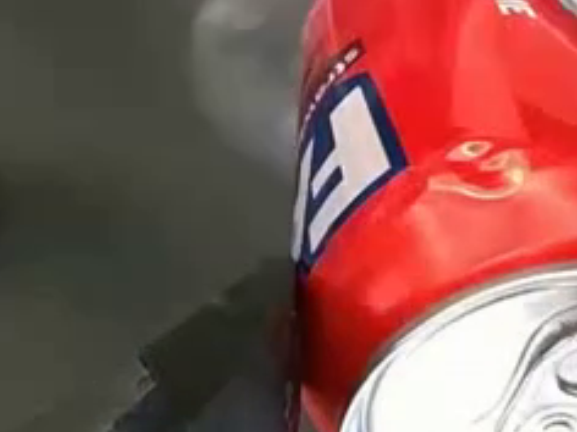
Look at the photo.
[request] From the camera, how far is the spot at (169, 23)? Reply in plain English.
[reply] Around 337 millimetres.
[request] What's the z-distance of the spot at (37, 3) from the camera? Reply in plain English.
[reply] Close to 346 millimetres.
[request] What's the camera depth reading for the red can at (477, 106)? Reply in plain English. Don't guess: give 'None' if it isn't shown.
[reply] Estimated at 104 millimetres.
